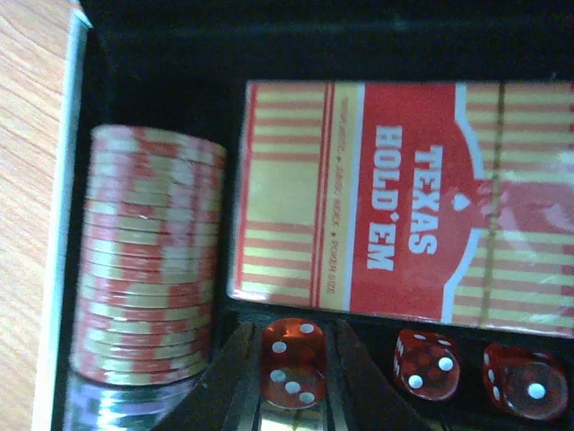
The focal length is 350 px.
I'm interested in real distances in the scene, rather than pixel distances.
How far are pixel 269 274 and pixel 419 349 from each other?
0.047m

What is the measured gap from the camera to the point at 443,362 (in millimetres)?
97

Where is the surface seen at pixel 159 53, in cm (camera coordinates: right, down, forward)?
(-3.9, -4.9, 10.5)

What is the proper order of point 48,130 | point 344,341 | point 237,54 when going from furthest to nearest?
1. point 48,130
2. point 237,54
3. point 344,341

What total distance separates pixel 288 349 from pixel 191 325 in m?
0.031

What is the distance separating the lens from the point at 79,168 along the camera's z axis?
110mm

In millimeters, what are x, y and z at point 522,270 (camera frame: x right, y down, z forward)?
(60, 14, 88)

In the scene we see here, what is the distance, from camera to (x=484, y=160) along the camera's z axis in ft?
0.298

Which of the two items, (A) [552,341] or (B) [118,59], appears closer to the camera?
(A) [552,341]

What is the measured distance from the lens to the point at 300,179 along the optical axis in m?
0.100

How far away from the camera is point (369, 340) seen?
4.38 inches

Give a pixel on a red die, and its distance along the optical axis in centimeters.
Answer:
(293, 364), 8.5 centimeters

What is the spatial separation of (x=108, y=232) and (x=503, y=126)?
10.7cm

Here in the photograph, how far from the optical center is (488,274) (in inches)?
3.54

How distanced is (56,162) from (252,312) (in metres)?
0.109

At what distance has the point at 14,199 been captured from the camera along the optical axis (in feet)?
0.498

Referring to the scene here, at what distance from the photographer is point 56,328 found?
0.356 feet

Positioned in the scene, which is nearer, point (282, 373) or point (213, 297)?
point (282, 373)

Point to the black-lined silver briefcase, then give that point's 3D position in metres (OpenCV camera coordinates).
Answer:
(58,269), at (-0.072, 0.017, 0.109)
